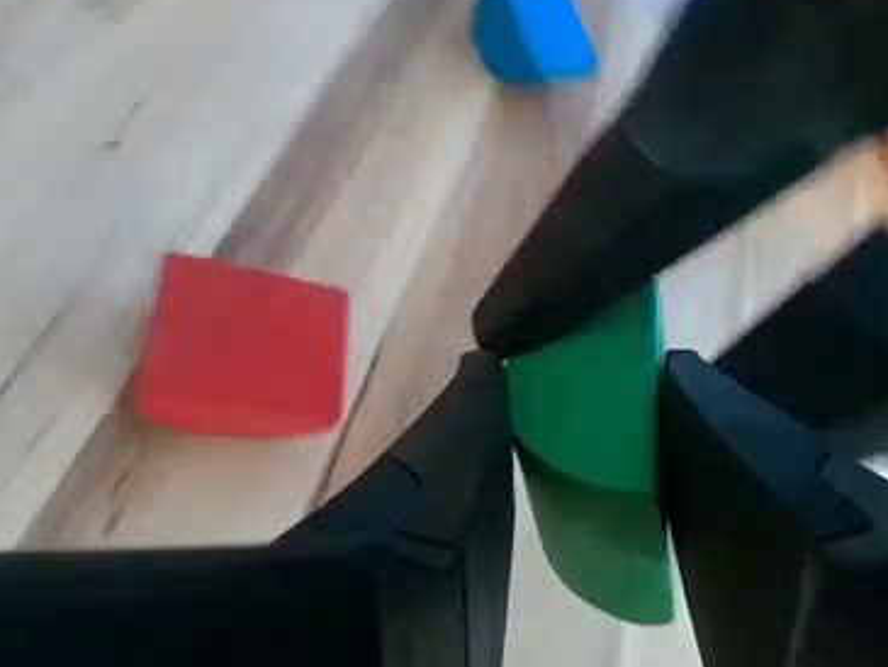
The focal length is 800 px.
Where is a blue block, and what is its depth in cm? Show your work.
Pixel: (529, 30)
Endpoints: (473, 25), (582, 25)
Size in the image = 582 - 473 = 109 px
True size ~ 3.5 cm
Depth = focal length * true size / size in the image = 800 * 3.5 / 109 = 25.7 cm
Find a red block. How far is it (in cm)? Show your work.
Pixel: (242, 373)
Endpoints: (148, 337), (345, 370)
Size in the image = sqrt((345 - 148)**2 + (370 - 337)**2) = 200 px
True size ~ 3.7 cm
Depth = focal length * true size / size in the image = 800 * 3.7 / 200 = 14.8 cm
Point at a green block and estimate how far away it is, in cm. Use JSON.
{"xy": [597, 527], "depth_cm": 10.0}
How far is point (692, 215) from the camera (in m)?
0.101
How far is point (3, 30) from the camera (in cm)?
17.1
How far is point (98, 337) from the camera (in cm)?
15.6
